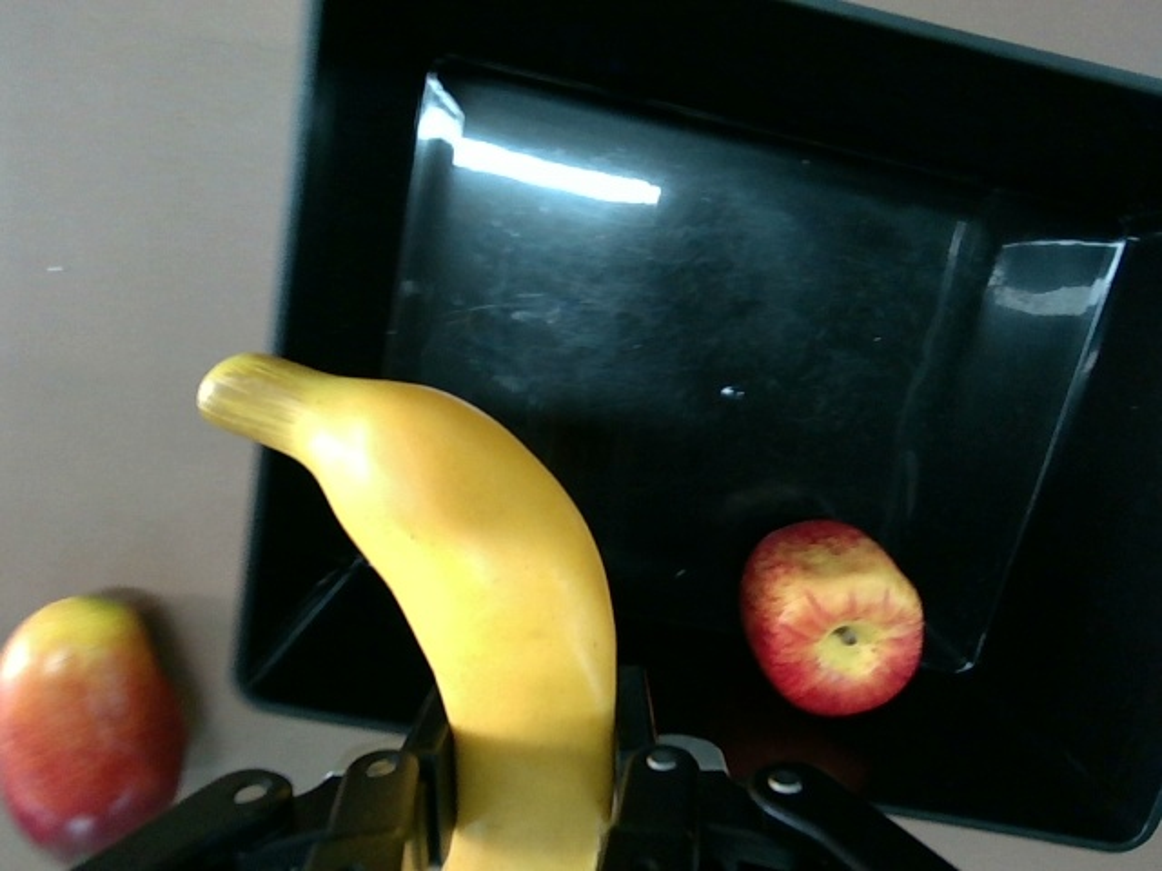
Need the closer of the apple at (832, 616) and the banana at (476, 601) to the camera. Answer: The banana is in front.
What's the actual width across the apple at (832, 616)? Answer: Around 6.9 cm, I'd say.
